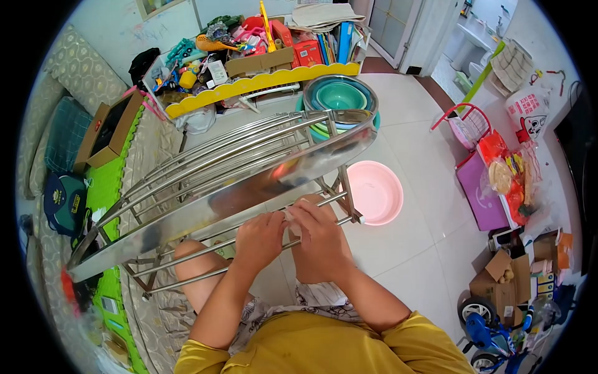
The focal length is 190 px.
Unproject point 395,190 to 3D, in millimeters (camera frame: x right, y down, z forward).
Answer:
(440, 15, 892)

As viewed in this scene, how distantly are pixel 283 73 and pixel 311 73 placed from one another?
6.59 inches

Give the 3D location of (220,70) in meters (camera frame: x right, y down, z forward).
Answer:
(-0.461, -0.609, 0.790)

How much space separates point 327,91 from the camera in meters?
0.897

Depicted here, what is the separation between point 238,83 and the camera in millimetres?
865

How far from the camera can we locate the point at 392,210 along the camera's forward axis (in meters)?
0.905

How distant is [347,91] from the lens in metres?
0.899

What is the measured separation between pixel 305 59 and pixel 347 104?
34.3 centimetres

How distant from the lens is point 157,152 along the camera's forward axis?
0.710 metres

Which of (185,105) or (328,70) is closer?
(185,105)

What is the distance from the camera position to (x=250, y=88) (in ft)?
3.084

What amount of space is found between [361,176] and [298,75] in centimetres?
66.6

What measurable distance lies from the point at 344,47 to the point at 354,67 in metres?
0.160

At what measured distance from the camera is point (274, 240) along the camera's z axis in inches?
12.56

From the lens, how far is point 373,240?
924 mm

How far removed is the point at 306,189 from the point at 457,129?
1.131 m

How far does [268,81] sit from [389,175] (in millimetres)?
822

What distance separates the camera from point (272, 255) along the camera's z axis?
0.316 metres

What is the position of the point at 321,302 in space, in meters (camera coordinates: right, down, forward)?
(0.029, 0.252, 0.366)
